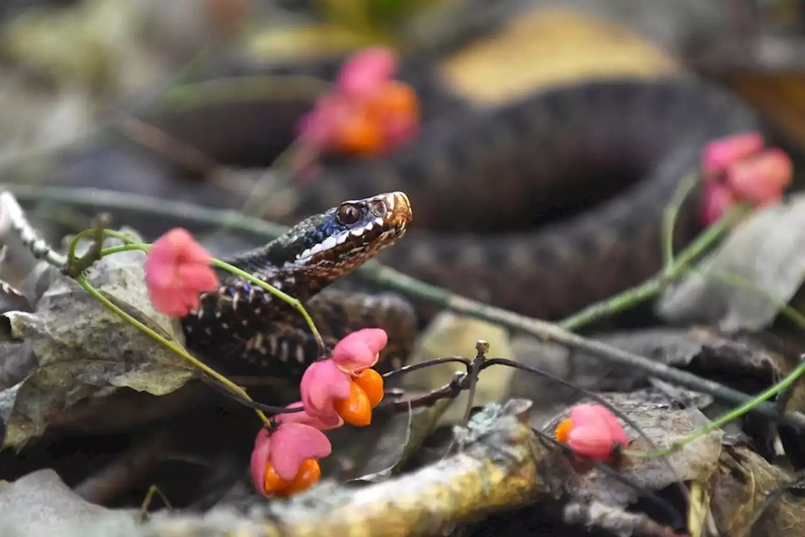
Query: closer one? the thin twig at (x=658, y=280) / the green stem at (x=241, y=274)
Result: the green stem
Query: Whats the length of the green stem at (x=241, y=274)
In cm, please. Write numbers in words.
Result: three centimetres
